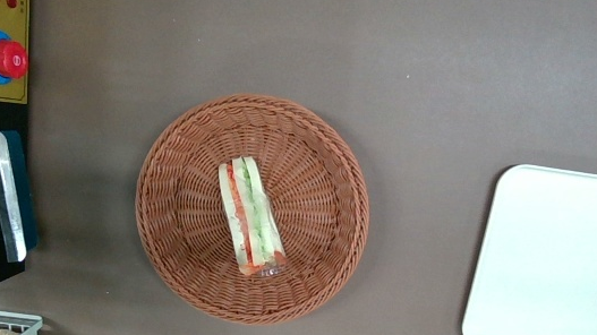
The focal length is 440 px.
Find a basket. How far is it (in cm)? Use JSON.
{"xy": [169, 163], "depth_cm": 56.0}
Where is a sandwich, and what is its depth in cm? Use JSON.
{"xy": [250, 216], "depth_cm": 51.0}
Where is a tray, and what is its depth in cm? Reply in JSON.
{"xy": [577, 271], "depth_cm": 59.5}
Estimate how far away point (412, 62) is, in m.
0.546
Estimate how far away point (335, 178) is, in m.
0.562
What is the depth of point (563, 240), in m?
0.586
